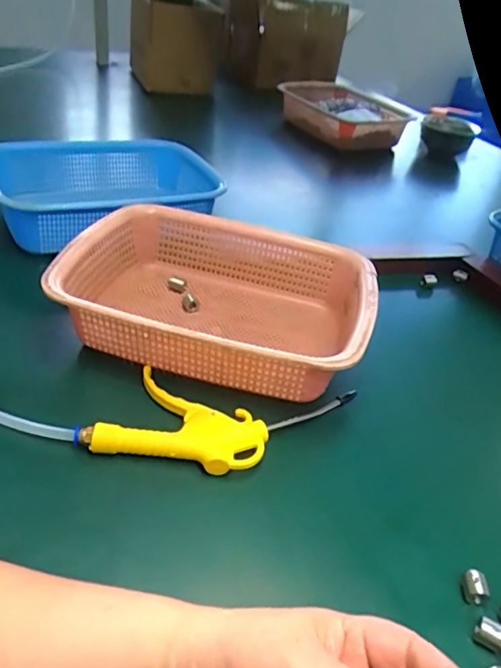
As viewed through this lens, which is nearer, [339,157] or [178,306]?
[178,306]

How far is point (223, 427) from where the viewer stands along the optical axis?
43.0 centimetres

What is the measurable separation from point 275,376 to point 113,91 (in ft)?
3.72

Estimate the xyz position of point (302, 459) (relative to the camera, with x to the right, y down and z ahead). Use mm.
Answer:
(42, 103, 433)

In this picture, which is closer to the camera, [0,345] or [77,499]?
[77,499]

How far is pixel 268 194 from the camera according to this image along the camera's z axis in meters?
1.06

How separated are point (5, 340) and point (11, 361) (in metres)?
0.04

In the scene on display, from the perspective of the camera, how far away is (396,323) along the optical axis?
0.60 meters

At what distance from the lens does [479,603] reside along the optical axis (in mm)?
355

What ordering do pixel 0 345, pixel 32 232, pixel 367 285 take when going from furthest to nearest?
pixel 0 345, pixel 32 232, pixel 367 285

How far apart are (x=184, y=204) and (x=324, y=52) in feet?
2.61

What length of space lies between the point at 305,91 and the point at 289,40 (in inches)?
5.60

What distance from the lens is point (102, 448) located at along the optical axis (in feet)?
1.34

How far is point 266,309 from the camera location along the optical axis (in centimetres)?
57.7

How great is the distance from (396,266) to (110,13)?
0.75 m

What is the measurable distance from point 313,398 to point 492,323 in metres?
0.31

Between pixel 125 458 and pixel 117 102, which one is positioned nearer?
pixel 125 458

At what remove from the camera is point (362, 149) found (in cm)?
103.8

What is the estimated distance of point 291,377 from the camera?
0.44 metres

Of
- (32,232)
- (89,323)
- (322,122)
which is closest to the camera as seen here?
(89,323)

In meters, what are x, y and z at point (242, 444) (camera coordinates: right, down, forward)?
(-0.007, 0.089, 0.424)

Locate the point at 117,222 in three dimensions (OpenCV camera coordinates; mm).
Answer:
(-144, -121, 572)

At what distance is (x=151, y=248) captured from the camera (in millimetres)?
610
